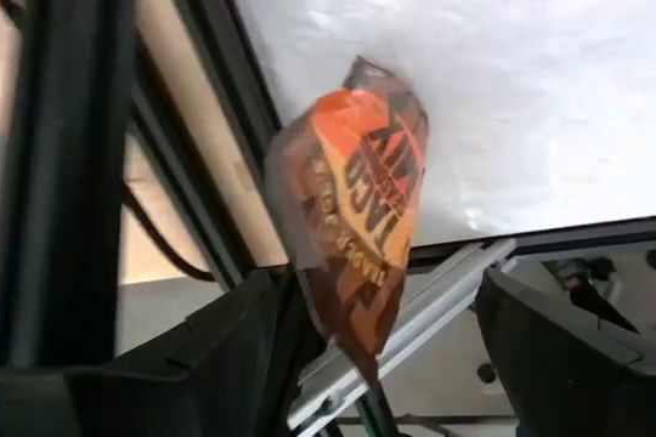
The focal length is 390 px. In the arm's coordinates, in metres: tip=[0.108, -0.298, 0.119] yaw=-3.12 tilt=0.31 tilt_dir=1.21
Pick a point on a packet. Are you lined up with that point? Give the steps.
Packet: at (354, 206)
Going straight down, the gripper lands at: (379, 221)
Gap right in the image ≈ -0.009 m
Gap up in the image ≈ 0.008 m
Image right, in the arm's axes = (cos(yaw), sin(yaw)) = (cos(-3.12), sin(-3.12)) = (-1.000, -0.022)
Image up, in the arm's axes = (-sin(yaw), cos(yaw)) = (0.022, -1.000)
Move = gap right · image right + gap up · image up = -0.009 · (-1.000, -0.022) + 0.008 · (0.022, -1.000) = (0.009, -0.008) m
Goal = tip + move = (0.108, -0.298) + (0.009, -0.008) = (0.117, -0.306) m
Length of the move = √(0.009² + (-0.008)²) = 0.012 m
Lined up (within 0.02 m)? 0.012 < 0.02, so yes
